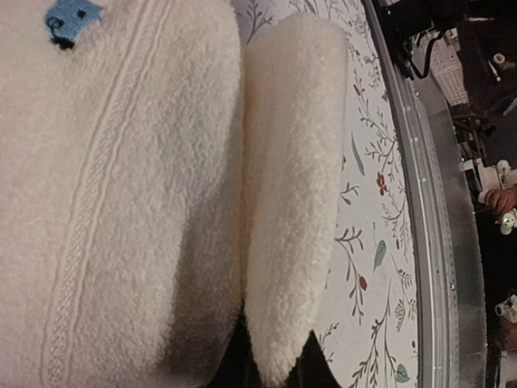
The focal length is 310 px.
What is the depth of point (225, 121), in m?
0.091
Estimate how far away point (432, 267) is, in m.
0.282
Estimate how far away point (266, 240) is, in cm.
7.3
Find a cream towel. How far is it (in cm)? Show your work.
Location: (296, 63)
Edge pixels: (243, 199), (337, 201)
Apparent size = √((337 − 243)² + (201 − 199)²) = 94 px
True size ≈ 2.7 cm
Distance = focal length × true size ÷ apparent size = 310 × 2.7 ÷ 94 = 8.9 cm
